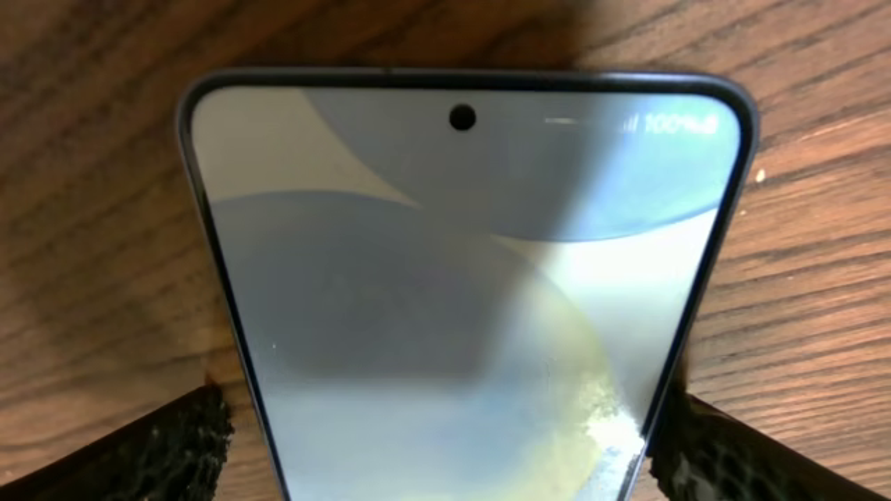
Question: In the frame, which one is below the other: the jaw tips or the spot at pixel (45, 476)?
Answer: The spot at pixel (45, 476)

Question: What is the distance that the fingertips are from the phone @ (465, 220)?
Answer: Approximately 1.8 in

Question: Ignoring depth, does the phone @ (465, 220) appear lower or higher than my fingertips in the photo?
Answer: Higher

